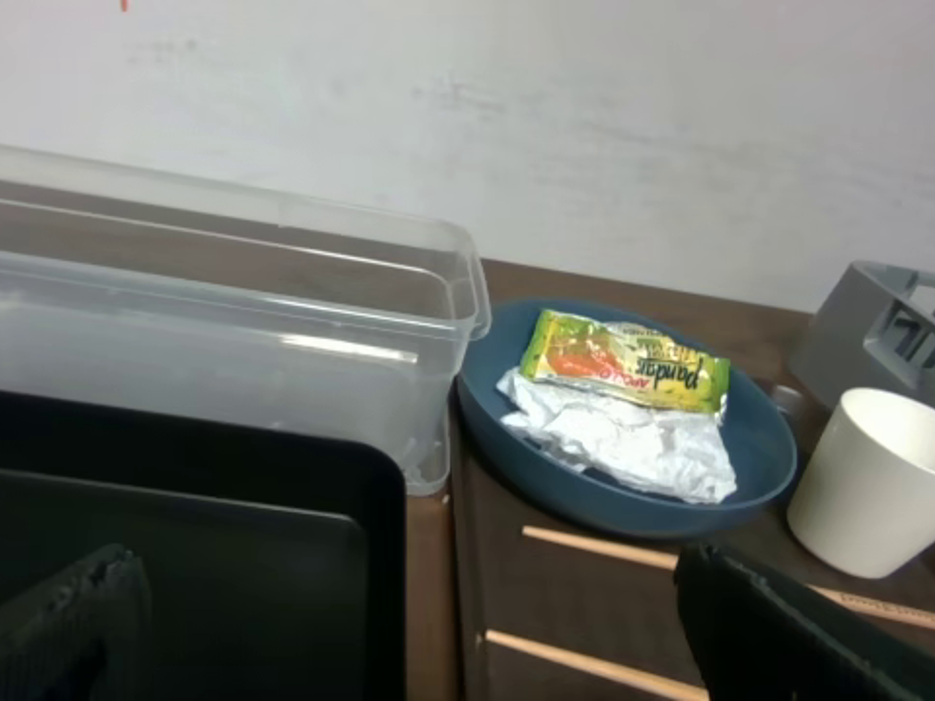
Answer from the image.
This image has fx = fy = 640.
1. Reading the photo row by row from the top, which of the yellow snack wrapper @ 612,359 or the cup @ 902,470 would you reach first?
The yellow snack wrapper
2. Which would a vertical shutter slit moving right-to-left across the frame expose last, the cup @ 902,470 or the white tissue @ 657,446?
The white tissue
3. Which way does the cup @ 902,470 slide in the picture if it's pulled away from the yellow snack wrapper @ 612,359, right or left?
Right
4. If the arm reached for the image centre instead of the white tissue @ 657,446, which way would it be off from the white tissue @ 657,446, left or right?
Left
5. Coming at the yellow snack wrapper @ 612,359 from the side nearest the gripper: is that from the left or right in the image?
Left
